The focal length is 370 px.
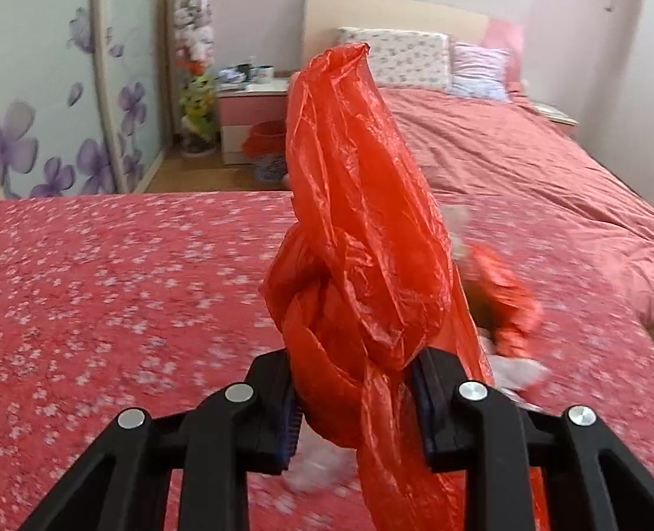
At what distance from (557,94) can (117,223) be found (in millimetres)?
3061

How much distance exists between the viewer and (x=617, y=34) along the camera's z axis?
1.825 metres

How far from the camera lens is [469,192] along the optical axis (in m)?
1.004

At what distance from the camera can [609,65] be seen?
203.5 cm

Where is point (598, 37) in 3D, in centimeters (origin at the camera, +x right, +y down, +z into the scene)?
(215.8, -180.0, 188.7)

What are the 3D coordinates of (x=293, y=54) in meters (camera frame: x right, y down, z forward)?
(-0.233, -1.300, 1.996)

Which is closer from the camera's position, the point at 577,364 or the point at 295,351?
the point at 295,351

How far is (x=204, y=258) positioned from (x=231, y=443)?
30.5 cm

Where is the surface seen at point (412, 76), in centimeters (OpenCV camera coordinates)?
(47.4, -107.3, 184.2)

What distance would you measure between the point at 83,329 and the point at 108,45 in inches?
60.64

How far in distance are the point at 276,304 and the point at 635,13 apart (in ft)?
11.649

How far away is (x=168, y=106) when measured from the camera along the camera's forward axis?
2057 mm

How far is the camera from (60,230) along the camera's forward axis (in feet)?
1.189

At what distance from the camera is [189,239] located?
14.55 inches

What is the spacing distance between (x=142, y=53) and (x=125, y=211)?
173.6 cm

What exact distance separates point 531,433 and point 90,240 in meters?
0.431

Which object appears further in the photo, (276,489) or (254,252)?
(254,252)

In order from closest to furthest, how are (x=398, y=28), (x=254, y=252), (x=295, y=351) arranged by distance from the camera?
1. (x=295, y=351)
2. (x=254, y=252)
3. (x=398, y=28)

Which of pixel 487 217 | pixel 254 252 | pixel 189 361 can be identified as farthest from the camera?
pixel 487 217

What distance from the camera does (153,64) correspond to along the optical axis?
1.742m

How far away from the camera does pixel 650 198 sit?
1946 mm

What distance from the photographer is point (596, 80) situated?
214.2 centimetres

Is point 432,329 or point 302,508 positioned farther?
point 302,508
